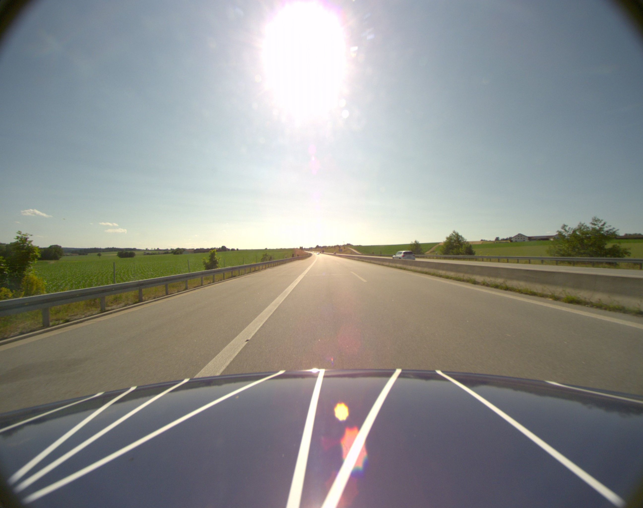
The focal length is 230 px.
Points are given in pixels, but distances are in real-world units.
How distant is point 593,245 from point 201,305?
32247 millimetres

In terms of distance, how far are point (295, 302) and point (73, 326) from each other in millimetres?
5695

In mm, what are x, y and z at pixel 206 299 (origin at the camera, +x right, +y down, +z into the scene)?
(-4477, 1649, 8711)

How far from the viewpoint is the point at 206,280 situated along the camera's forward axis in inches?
560

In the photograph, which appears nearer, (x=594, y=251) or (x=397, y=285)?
(x=397, y=285)

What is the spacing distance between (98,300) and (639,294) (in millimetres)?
13275

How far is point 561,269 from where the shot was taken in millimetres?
16907

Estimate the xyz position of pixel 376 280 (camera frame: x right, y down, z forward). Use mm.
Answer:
(3011, 1337, 12609)

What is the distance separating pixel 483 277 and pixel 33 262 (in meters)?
19.0

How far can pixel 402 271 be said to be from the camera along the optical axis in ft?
56.8

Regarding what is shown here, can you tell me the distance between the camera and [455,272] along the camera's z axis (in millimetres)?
11840

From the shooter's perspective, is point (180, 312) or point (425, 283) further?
point (425, 283)

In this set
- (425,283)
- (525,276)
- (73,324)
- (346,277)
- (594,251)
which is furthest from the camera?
(594,251)

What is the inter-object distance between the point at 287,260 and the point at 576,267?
37543 millimetres

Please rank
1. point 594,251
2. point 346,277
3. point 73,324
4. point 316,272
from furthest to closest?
1. point 594,251
2. point 316,272
3. point 346,277
4. point 73,324

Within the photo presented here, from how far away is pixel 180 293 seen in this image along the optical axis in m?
10.0

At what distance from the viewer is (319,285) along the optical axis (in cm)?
1157

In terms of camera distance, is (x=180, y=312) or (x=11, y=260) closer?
(x=180, y=312)

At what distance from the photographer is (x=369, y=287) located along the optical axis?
10369 millimetres

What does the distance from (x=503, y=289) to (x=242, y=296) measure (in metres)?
10.0

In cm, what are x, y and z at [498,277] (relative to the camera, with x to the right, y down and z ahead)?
(693, 83, 892)

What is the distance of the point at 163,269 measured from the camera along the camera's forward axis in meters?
70.1

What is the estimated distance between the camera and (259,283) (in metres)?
13.0
